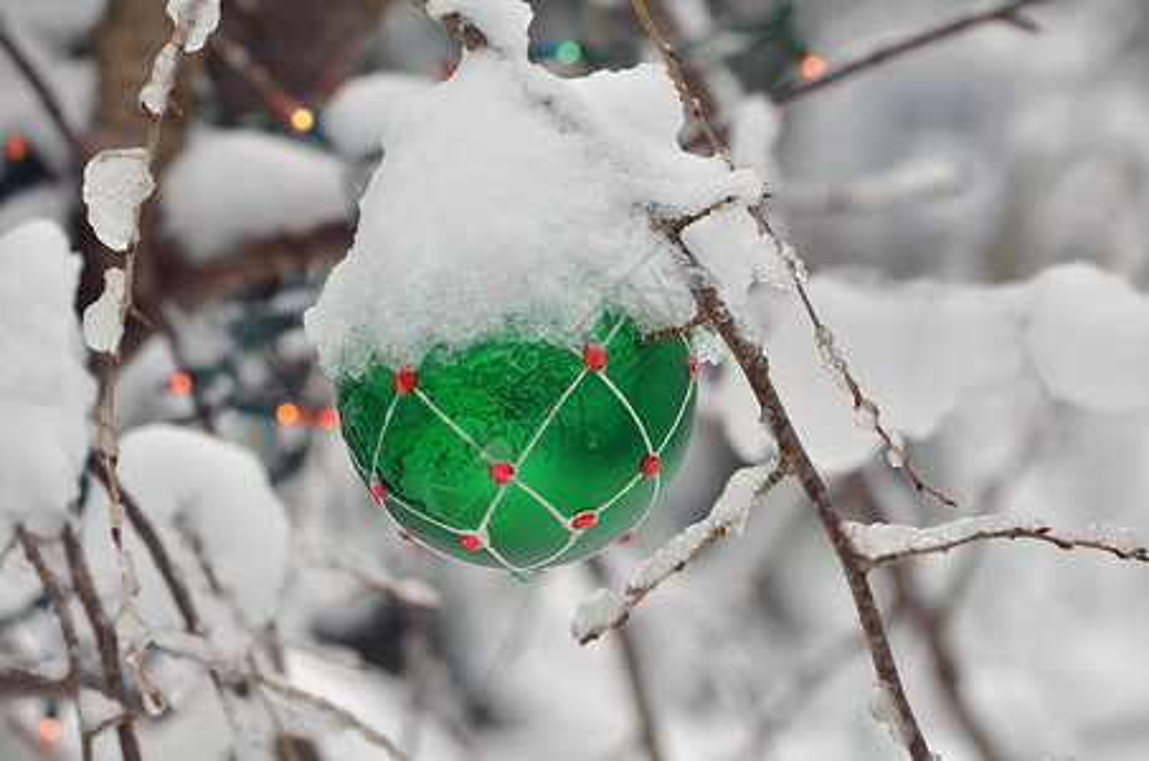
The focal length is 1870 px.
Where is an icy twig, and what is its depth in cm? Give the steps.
Position in the image: (675, 551)
Edge pixels: (577, 637), (779, 465)
Size in the image = sqrt((779 - 577)^2 + (637 - 465)^2) = 265 px
True size ≈ 5.7 cm
Depth = focal length * true size / size in the image = 1870 * 5.7 / 265 = 40.2 cm
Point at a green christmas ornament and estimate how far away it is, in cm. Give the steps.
Position in the image: (523, 442)
Edge pixels: (356, 465), (691, 419)
Size in the image = sqrt((691 - 356)^2 + (465 - 419)^2) = 338 px
True size ≈ 7.7 cm
Depth = focal length * true size / size in the image = 1870 * 7.7 / 338 = 42.6 cm
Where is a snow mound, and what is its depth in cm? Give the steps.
Position in the image: (516, 216)
Edge pixels: (308, 313), (673, 140)
Size in the image = sqrt((673 - 308)^2 + (313 - 140)^2) = 404 px
True size ≈ 9.2 cm
Depth = focal length * true size / size in the image = 1870 * 9.2 / 404 = 42.6 cm
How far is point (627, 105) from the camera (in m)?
0.447
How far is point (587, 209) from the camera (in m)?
0.421
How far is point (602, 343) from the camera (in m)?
0.421
